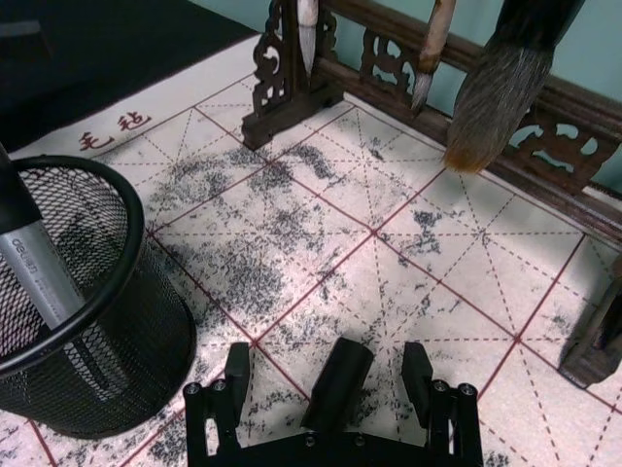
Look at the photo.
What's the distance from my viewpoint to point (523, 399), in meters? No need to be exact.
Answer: 0.18 meters.
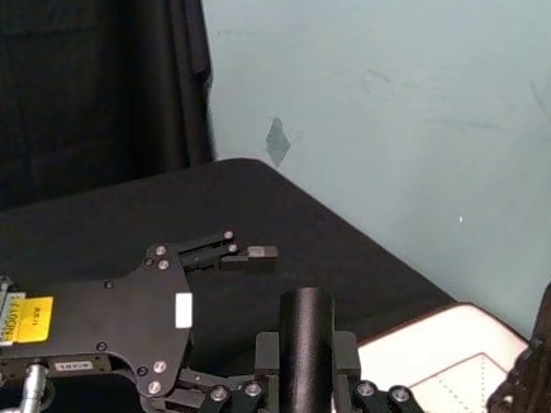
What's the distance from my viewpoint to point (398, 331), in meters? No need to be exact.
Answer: 0.42 meters.
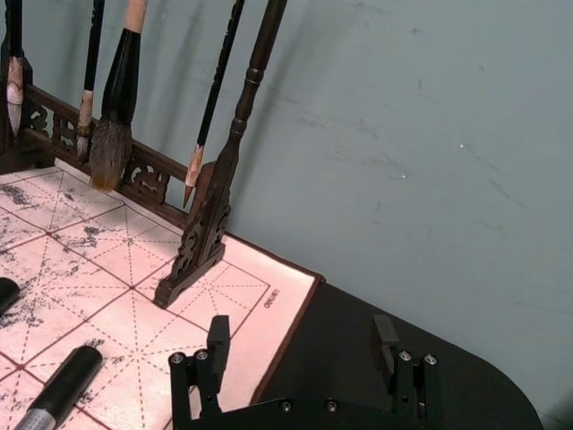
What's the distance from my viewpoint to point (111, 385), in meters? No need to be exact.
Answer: 0.23 meters.
